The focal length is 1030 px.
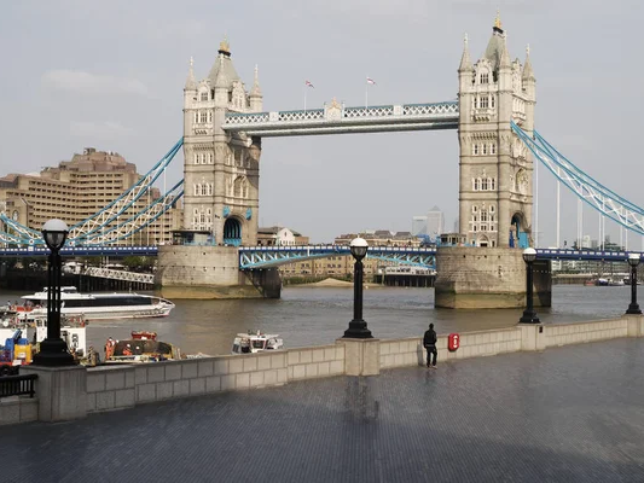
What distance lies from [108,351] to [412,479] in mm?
24967

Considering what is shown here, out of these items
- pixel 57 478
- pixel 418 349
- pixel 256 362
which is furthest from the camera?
pixel 418 349

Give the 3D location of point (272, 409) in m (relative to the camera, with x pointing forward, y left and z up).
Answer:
(18.18, 0.88, -2.98)

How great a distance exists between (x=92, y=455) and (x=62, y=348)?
126 inches

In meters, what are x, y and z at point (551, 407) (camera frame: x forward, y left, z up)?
(19.39, -4.34, -3.14)

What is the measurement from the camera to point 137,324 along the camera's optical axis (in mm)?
64048

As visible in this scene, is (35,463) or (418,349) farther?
(418,349)

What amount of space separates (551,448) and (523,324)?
14.7 meters

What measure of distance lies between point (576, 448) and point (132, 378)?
25.3ft

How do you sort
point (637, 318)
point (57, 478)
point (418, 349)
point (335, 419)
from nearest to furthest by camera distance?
point (57, 478) < point (335, 419) < point (418, 349) < point (637, 318)

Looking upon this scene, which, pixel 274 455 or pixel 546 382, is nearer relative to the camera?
pixel 274 455

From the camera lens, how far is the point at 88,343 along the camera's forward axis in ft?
161

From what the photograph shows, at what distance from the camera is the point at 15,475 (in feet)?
43.2

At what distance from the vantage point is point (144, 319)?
68.7 m

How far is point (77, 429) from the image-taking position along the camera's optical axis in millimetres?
16110

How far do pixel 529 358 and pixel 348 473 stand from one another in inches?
604

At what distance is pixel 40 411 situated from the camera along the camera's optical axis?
656 inches

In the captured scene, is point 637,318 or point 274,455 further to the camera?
point 637,318

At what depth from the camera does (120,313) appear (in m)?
69.2

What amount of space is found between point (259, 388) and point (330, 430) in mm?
4420

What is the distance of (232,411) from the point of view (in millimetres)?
17991

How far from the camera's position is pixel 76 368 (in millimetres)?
16876

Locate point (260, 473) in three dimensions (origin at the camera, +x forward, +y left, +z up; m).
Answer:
(13.51, 0.81, -3.06)
